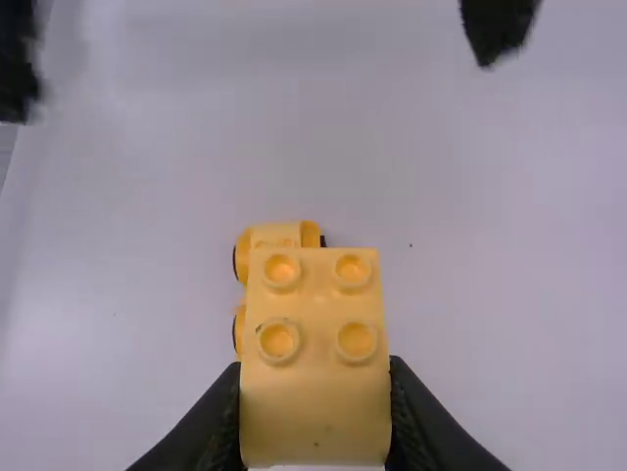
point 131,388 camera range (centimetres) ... 25.3
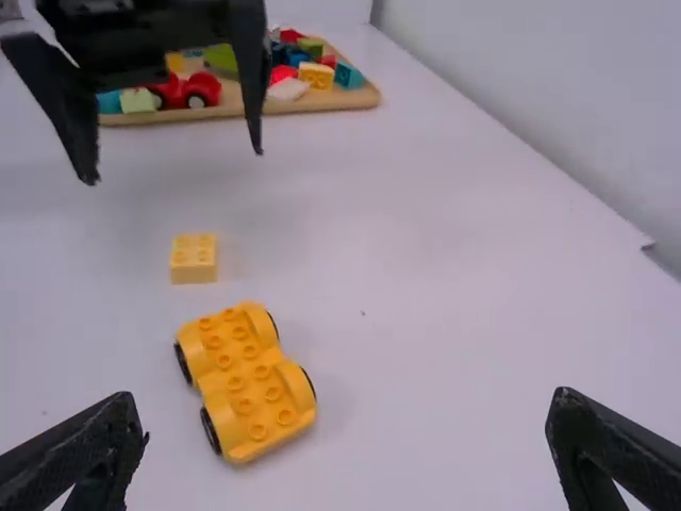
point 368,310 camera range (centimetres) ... 31.7
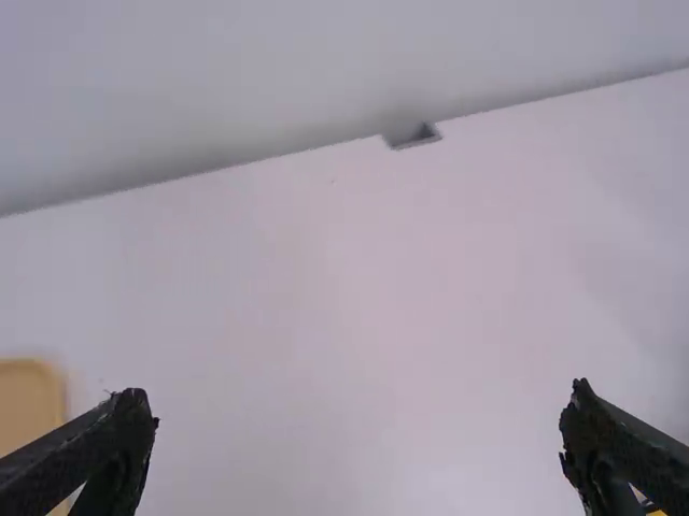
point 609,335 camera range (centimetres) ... 34.3
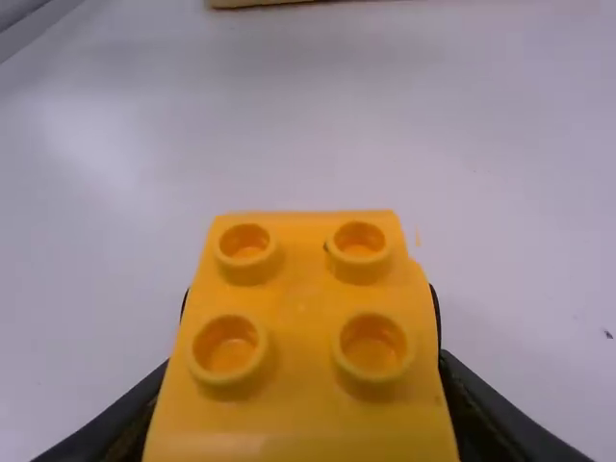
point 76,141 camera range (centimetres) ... 20.8
